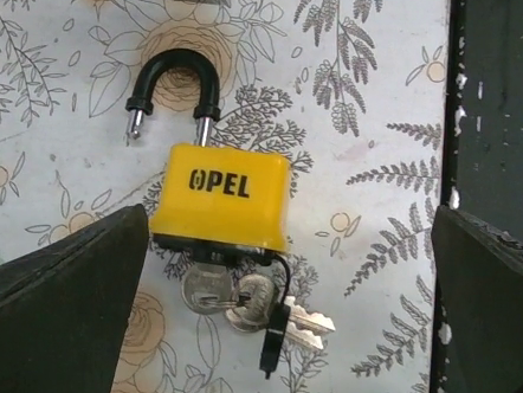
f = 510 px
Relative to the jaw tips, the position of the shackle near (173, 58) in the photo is higher.
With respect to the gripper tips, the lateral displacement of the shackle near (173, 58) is 2 inches left.
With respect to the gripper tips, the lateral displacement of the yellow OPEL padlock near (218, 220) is 1 inch left.
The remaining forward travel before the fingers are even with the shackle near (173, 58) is 3 inches.
